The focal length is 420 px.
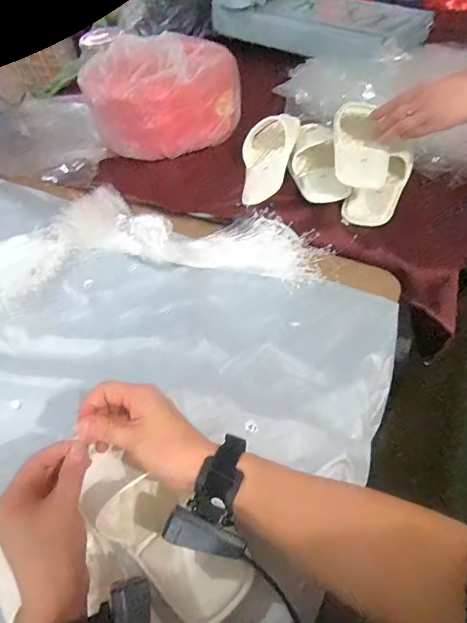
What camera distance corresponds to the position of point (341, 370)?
0.504 metres

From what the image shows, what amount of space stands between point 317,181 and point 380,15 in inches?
23.20

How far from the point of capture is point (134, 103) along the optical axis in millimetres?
714

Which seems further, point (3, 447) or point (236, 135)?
point (236, 135)

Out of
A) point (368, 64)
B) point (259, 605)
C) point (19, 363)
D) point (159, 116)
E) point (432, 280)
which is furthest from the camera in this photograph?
point (368, 64)

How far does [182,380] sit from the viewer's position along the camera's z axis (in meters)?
0.515

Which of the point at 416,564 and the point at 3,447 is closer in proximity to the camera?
the point at 416,564

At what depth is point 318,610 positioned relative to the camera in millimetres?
361

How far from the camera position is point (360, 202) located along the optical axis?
66.7 centimetres

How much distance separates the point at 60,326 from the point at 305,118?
60.9cm

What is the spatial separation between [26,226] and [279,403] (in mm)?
517

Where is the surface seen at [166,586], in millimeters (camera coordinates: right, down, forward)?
(-60, 247, 377)

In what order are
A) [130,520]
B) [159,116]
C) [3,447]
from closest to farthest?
1. [130,520]
2. [3,447]
3. [159,116]

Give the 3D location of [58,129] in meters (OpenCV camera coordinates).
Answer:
(-0.381, -0.396, 0.916)

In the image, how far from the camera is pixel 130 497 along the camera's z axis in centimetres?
42.7

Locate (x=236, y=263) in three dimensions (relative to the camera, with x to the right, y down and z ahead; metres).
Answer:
(0.005, -0.072, 0.625)

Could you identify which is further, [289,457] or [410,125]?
[410,125]

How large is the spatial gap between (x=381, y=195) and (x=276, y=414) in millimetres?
420

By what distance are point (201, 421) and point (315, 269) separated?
0.905 ft

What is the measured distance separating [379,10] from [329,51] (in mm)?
168

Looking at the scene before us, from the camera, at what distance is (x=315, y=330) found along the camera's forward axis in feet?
1.789

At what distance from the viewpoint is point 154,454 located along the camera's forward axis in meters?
0.360

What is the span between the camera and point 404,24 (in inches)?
39.40
